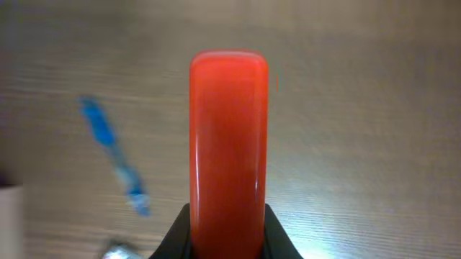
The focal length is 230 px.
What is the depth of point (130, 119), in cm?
25.7
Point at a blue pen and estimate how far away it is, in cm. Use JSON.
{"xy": [91, 110], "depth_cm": 25.5}
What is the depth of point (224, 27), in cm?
25.9
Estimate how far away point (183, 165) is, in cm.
26.0
